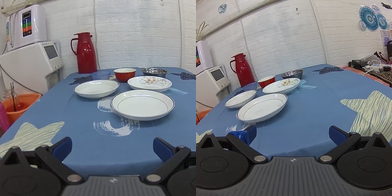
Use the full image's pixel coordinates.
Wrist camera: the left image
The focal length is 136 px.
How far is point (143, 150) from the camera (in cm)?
24.5
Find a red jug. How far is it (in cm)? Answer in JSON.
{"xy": [84, 53], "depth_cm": 85.1}
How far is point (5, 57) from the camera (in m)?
0.68
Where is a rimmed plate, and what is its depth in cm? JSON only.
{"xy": [142, 105], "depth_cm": 39.4}
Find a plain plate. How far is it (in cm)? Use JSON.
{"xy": [96, 88], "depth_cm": 55.2}
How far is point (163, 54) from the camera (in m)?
0.97
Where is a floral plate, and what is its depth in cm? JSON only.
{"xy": [149, 83], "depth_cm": 58.7}
